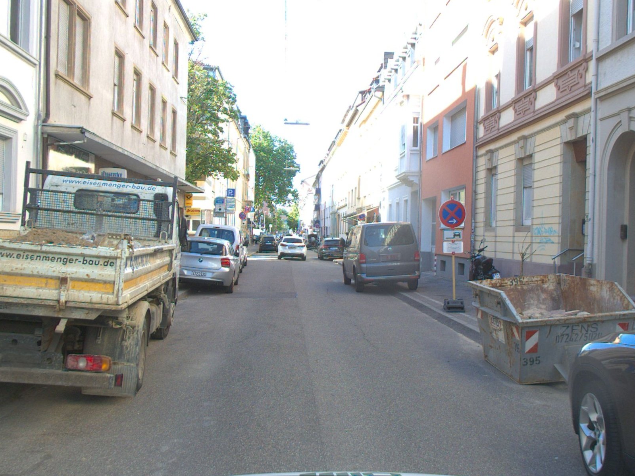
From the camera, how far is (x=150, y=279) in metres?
6.26

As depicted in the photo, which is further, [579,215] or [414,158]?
[414,158]

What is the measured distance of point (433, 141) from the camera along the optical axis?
90.8 ft

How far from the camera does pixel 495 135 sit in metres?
18.6

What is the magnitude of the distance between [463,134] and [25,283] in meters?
20.4

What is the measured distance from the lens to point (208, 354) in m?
8.44

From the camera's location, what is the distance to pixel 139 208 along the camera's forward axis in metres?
8.71

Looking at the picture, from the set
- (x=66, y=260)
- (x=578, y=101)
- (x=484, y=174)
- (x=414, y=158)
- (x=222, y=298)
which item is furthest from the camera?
(x=414, y=158)

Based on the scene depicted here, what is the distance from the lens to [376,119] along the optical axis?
45.7 m

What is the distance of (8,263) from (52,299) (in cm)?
40

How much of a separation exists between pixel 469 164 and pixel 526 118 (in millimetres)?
5259

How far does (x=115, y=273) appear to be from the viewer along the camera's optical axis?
4.77 meters

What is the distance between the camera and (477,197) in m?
20.6

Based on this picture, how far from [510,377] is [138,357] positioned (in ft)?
14.0

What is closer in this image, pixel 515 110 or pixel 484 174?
pixel 515 110

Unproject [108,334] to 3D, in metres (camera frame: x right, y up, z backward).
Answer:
(-1.94, -0.85, -5.93)

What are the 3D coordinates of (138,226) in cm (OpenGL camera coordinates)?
(-255, 16, -914)

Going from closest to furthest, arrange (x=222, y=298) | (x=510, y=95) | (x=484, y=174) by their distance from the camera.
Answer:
(x=222, y=298) → (x=510, y=95) → (x=484, y=174)

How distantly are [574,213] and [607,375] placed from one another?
426 inches

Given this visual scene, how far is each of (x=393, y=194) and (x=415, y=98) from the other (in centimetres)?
851

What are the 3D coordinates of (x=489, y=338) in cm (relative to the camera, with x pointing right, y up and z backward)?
(233, -130, -870)

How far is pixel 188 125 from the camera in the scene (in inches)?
1521

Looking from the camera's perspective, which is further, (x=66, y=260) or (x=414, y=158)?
(x=414, y=158)
